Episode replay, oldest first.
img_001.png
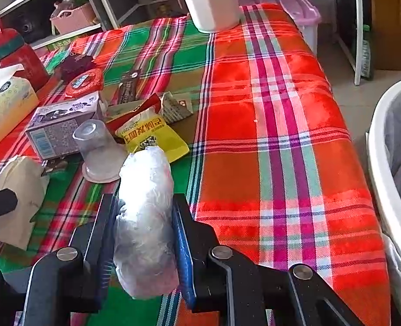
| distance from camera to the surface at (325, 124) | 19.7 cm |
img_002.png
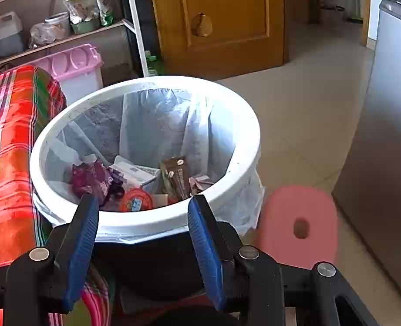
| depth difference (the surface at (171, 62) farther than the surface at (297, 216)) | 68.7 cm |
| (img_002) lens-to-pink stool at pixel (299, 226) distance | 57.5 cm |
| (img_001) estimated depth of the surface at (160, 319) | 13.0 cm |
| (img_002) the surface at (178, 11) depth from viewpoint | 112.0 cm |
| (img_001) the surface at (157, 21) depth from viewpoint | 44.2 cm |
